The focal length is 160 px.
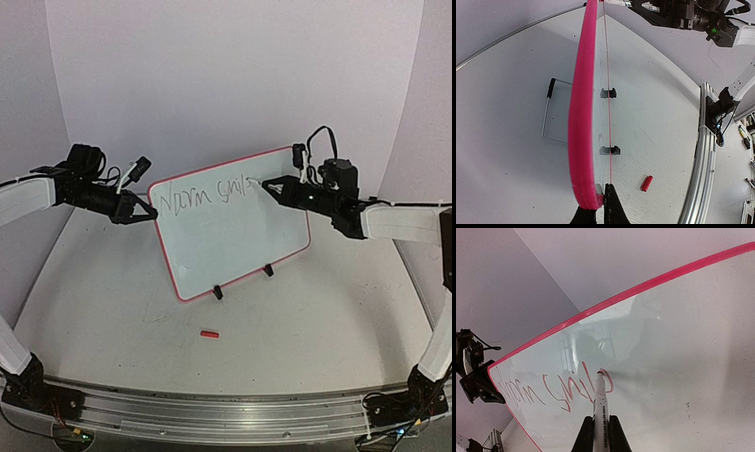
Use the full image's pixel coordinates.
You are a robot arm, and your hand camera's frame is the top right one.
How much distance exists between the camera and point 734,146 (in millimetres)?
591

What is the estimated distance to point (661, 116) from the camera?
47.3 centimetres

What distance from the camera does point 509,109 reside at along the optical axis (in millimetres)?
307

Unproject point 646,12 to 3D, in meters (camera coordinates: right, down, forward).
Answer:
(0.074, -0.159, 0.221)

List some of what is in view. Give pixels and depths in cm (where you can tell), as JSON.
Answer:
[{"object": "wire stand", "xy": [545, 116]}, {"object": "board", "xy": [582, 112], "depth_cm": 4.6}]

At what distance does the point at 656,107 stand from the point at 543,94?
0.34 m

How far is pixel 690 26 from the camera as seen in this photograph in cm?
22.1

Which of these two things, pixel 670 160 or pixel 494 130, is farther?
pixel 670 160

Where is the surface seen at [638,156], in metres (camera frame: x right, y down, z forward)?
(0.089, 0.116, 0.371)

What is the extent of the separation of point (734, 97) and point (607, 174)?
52.7cm

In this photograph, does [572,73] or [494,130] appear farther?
[572,73]

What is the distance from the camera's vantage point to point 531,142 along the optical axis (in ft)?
0.97

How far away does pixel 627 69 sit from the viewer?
52.3 centimetres

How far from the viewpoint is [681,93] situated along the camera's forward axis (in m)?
0.59

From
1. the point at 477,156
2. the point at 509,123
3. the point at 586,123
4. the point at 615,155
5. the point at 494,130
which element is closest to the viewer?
the point at 586,123

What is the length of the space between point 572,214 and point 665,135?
333 mm

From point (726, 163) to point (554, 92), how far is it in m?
0.71

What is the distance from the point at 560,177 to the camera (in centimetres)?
28.3
